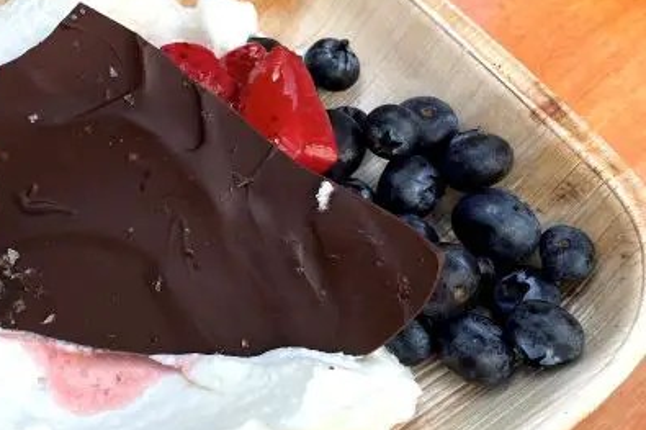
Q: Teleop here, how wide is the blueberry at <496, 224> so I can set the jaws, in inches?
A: approx. 0.6in
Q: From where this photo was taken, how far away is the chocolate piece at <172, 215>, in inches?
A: approx. 13.2in
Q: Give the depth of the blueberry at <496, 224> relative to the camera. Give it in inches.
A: approx. 13.6in
